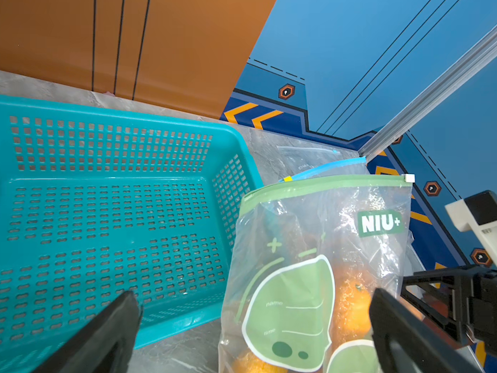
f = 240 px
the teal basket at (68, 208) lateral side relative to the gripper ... left
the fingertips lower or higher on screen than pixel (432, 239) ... lower
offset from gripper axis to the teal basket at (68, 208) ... left: 9.9 in / down: 4.1 in
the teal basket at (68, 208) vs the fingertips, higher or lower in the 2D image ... higher
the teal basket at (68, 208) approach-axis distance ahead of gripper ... 8.0 in
